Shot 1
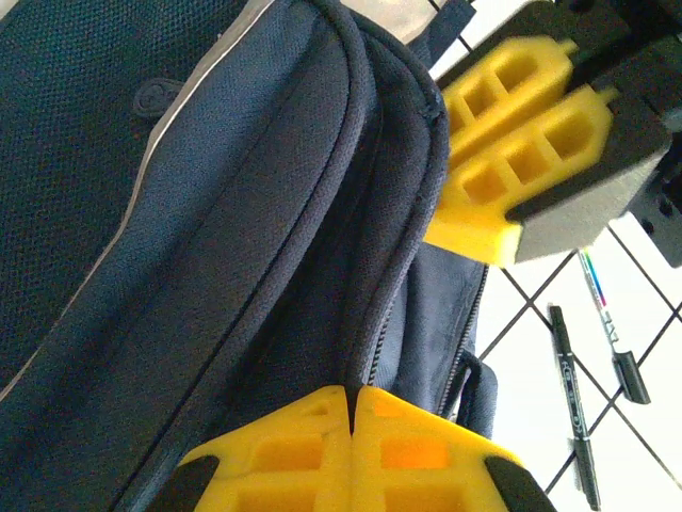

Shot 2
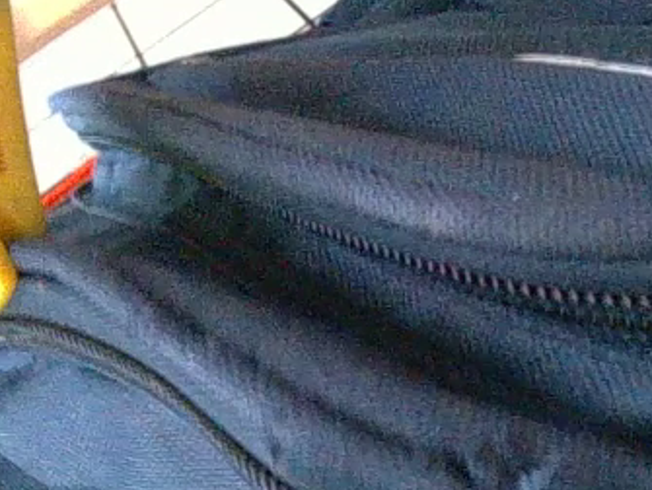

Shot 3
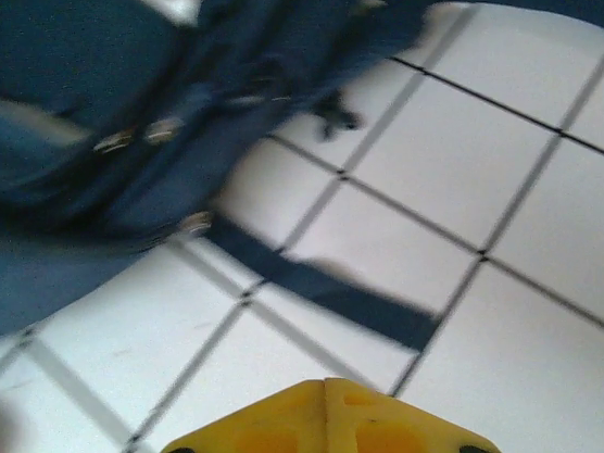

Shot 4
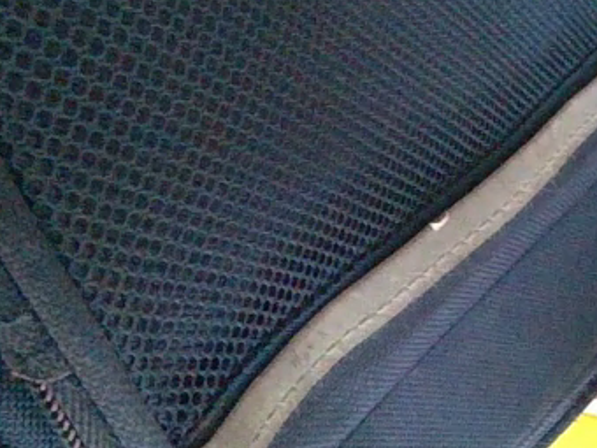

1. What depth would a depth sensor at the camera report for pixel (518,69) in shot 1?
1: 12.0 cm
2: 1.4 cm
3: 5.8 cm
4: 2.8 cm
1
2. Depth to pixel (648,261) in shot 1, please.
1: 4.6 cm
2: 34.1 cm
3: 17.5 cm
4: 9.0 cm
2
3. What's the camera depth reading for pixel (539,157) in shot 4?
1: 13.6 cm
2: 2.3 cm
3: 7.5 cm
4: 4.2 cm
1
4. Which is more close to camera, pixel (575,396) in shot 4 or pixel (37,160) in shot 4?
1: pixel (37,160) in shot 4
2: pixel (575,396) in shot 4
1
